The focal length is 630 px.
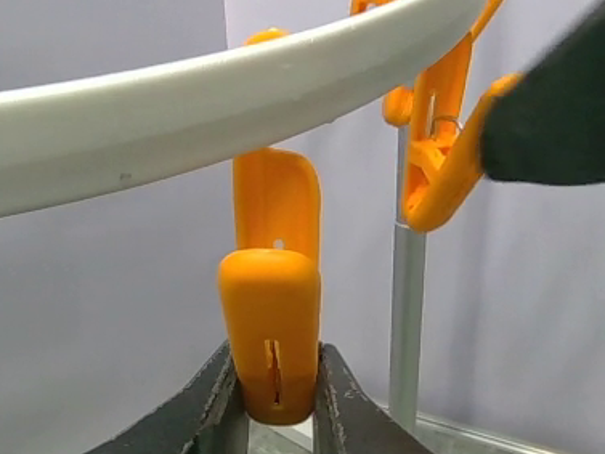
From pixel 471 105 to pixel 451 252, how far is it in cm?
14.5

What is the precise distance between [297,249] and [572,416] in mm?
596

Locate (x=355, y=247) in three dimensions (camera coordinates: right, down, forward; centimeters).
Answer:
(5.7, 2.3, 68.2)

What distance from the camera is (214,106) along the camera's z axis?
3.63 inches

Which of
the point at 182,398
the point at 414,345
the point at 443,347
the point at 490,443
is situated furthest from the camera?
the point at 443,347

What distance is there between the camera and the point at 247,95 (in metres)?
0.10

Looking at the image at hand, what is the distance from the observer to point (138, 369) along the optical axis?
63.3 cm

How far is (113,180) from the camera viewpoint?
8.8 centimetres

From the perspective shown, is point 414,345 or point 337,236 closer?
point 414,345

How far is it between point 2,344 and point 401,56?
1.565ft

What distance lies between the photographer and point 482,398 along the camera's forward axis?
2.158 ft

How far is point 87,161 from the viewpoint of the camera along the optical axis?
0.278ft

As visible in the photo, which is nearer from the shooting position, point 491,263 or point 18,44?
point 18,44

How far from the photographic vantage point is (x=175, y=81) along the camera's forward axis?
0.288 ft

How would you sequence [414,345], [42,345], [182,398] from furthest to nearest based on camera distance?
[42,345] → [414,345] → [182,398]

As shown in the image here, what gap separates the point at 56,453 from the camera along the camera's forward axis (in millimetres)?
549

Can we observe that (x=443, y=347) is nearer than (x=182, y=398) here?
No

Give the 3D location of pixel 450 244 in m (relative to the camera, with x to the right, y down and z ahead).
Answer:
(0.148, 0.018, 0.627)

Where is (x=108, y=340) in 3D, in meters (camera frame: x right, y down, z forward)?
(-0.186, 0.109, 0.595)

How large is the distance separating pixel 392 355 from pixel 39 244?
304 millimetres

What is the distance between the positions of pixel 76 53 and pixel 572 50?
49.5cm

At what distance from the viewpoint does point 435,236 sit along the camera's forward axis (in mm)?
632

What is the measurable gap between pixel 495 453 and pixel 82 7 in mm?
548
